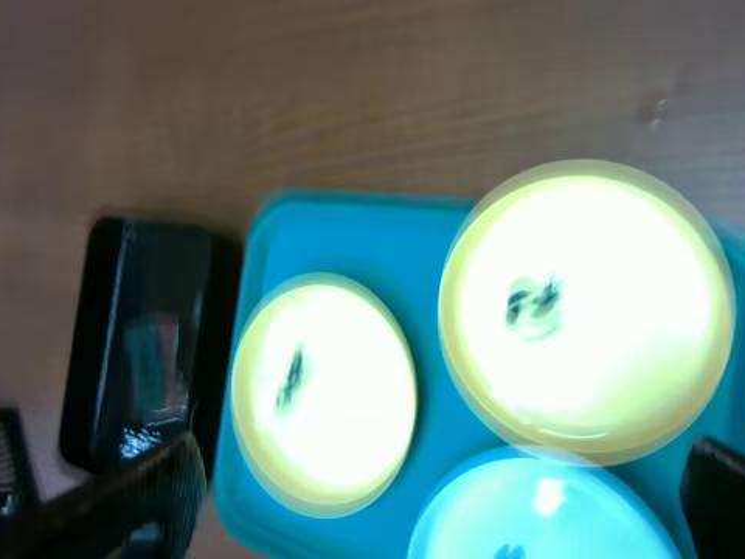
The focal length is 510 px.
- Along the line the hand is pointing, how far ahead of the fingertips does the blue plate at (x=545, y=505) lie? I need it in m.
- ~0.177 metres.
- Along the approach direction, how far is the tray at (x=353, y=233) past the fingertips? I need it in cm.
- ~34.1 centimetres.
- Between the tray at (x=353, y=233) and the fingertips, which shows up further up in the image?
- The tray at (x=353, y=233).
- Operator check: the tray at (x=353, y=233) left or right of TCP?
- Left.
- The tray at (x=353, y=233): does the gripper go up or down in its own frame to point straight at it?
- Down.
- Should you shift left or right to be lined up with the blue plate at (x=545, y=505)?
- Right.
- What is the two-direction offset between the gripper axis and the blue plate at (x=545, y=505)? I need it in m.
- Right 0.072 metres, down 0.214 metres.
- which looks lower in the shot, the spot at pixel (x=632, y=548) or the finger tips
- The spot at pixel (x=632, y=548).
